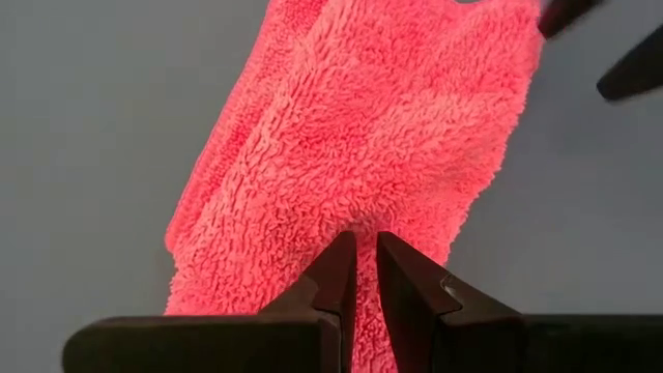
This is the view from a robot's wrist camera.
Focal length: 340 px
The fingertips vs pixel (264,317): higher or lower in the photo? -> higher
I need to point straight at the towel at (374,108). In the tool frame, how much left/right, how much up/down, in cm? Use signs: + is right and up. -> [0.3, 4.3]
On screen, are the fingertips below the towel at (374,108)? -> yes
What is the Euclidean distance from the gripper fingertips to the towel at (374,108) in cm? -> 4.5
